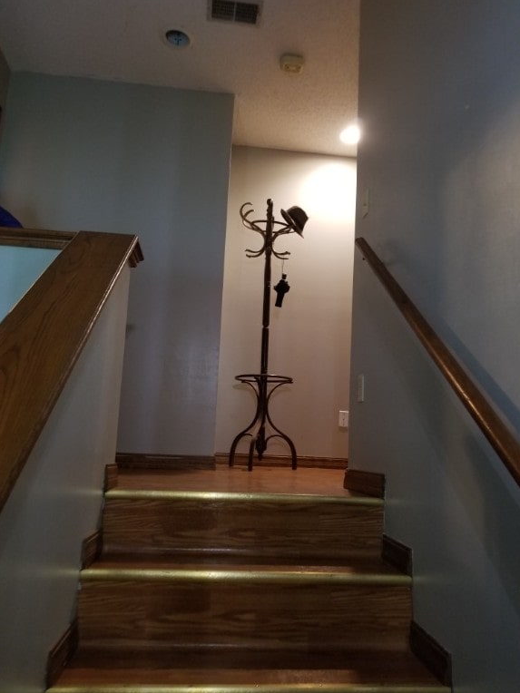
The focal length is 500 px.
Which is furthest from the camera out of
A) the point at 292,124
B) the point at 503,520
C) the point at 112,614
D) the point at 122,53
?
the point at 292,124

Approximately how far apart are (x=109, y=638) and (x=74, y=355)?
0.86 m

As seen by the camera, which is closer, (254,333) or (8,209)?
(8,209)

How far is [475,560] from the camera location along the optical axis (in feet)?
4.01

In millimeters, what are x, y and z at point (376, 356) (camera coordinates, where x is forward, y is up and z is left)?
(1968, -41, -460)

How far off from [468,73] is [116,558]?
1804 millimetres

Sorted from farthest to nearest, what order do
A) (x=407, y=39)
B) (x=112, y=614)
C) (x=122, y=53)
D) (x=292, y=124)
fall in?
(x=292, y=124)
(x=122, y=53)
(x=407, y=39)
(x=112, y=614)

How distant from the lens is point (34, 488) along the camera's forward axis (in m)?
1.05

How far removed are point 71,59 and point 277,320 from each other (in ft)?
6.68

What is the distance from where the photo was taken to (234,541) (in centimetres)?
171

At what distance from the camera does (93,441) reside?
154cm

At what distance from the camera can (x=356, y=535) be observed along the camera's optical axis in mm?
1760

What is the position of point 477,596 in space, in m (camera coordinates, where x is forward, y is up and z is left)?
(1.20, -0.60, -0.52)

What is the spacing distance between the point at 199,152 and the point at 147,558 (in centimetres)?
241

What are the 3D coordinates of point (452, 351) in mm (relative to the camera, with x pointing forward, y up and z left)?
(1389, -14, -537)

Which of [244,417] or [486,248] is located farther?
[244,417]

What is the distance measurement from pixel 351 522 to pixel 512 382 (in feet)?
2.88

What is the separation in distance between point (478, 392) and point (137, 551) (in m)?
1.20

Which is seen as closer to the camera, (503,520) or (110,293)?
(503,520)

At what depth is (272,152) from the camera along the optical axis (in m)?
3.71

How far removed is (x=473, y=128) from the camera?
4.50ft

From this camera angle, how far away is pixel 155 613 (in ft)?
4.73

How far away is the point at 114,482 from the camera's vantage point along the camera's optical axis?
181 cm
